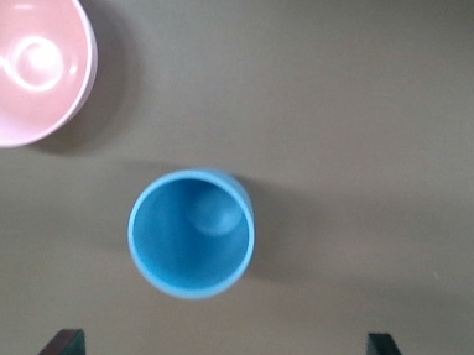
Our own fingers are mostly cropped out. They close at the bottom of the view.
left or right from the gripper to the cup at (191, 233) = left
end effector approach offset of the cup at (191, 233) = 9 in
